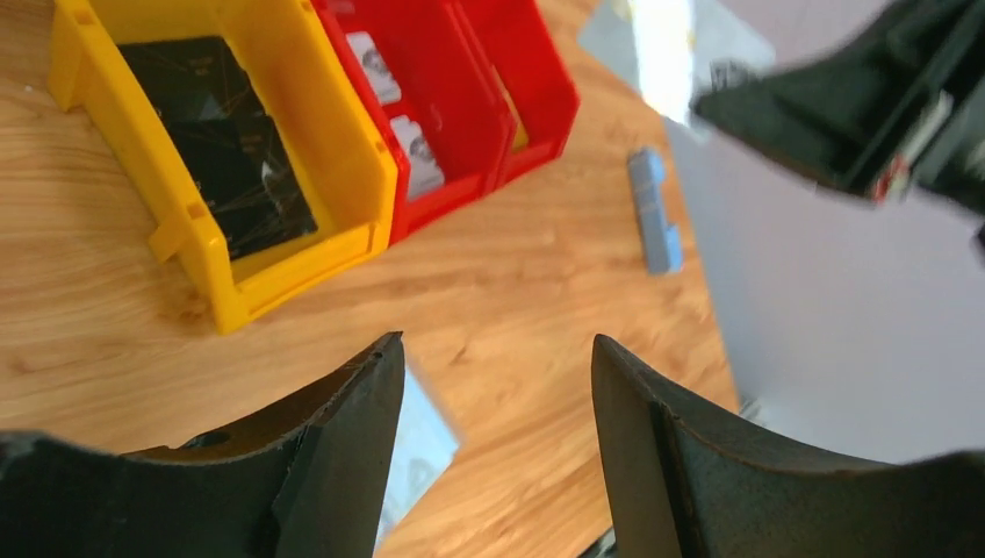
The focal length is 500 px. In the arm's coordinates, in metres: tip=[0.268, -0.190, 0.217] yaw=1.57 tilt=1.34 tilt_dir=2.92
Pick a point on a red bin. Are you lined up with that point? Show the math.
Red bin: at (404, 43)
Going straight down, the gripper lands at: (251, 405)
Error right in the picture ≈ 0.053 m
Error up in the picture ≈ 0.285 m
Picture right, in the arm's axes = (cos(yaw), sin(yaw)) = (cos(1.57), sin(1.57)) = (0.001, 1.000)
Picture up, in the arm's axes = (-sin(yaw), cos(yaw)) = (-1.000, 0.001)
Move = error right · picture right + error up · picture up = 0.053 · (0.001, 1.000) + 0.285 · (-1.000, 0.001) = (-0.285, 0.053) m
Target = tip + move = (0.268, -0.190) + (-0.285, 0.053) = (-0.017, -0.137) m
Distance to move = √((-0.285)² + 0.053²) = 0.290 m
Lined up (within 0.02 m)? 0.290 ≥ 0.02, so no
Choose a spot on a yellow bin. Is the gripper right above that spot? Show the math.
Yellow bin: at (272, 31)
Going straight down, the gripper lands at: (251, 405)
Error right in the picture ≈ -0.045 m, ignoring height (the point only appears right of the landing spot because of the viewpoint)
Error up in the picture ≈ 0.211 m
Picture right, in the arm's axes = (cos(yaw), sin(yaw)) = (cos(1.57), sin(1.57)) = (0.001, 1.000)
Picture up, in the arm's axes = (-sin(yaw), cos(yaw)) = (-1.000, 0.001)
Move = error right · picture right + error up · picture up = -0.045 · (0.001, 1.000) + 0.211 · (-1.000, 0.001) = (-0.211, -0.045) m
Target = tip + move = (0.268, -0.190) + (-0.211, -0.045) = (0.057, -0.235) m
Distance to move = √((-0.211)² + (-0.045)²) = 0.216 m
Lined up (within 0.02 m)? 0.216 ≥ 0.02, so no
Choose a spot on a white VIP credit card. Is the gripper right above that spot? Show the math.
White VIP credit card: at (381, 70)
Going straight down, the gripper lands at: (251, 405)
Error right in the picture ≈ 0.047 m
Error up in the picture ≈ 0.269 m
Picture right, in the arm's axes = (cos(yaw), sin(yaw)) = (cos(1.57), sin(1.57)) = (0.001, 1.000)
Picture up, in the arm's axes = (-sin(yaw), cos(yaw)) = (-1.000, 0.001)
Move = error right · picture right + error up · picture up = 0.047 · (0.001, 1.000) + 0.269 · (-1.000, 0.001) = (-0.269, 0.047) m
Target = tip + move = (0.268, -0.190) + (-0.269, 0.047) = (-0.001, -0.143) m
Distance to move = √((-0.269)² + 0.047²) = 0.273 m
Lined up (within 0.02 m)? 0.273 ≥ 0.02, so no
